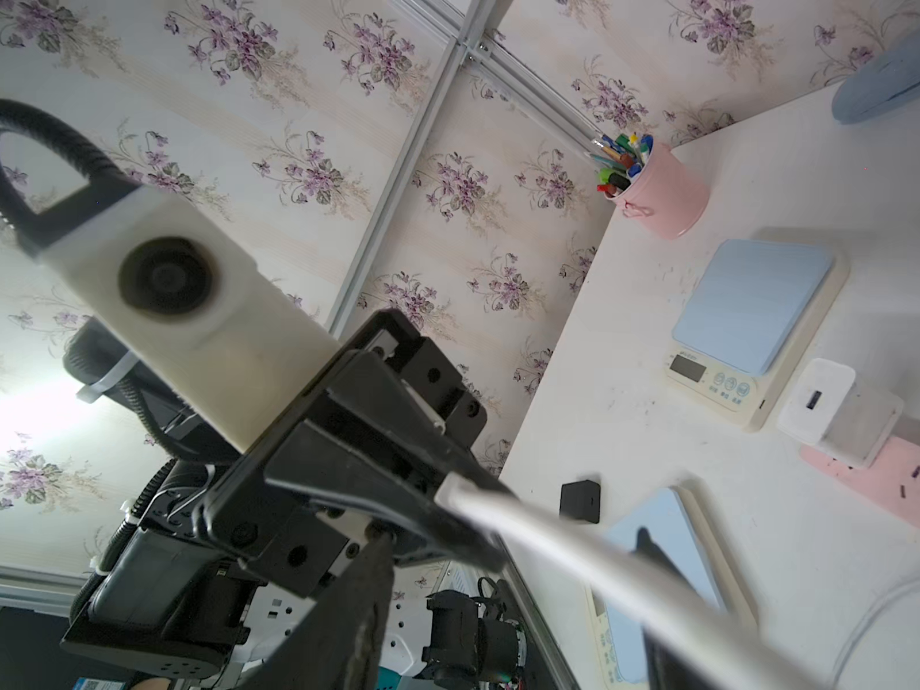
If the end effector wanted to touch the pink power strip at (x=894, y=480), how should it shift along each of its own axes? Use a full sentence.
In the end effector's own frame, reaching the pink power strip at (x=894, y=480) takes a move of 25.4cm right, 10.1cm down and 12.9cm forward.
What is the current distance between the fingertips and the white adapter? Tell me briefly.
Straight-line range from the fingertips to the white adapter: 26.3cm.
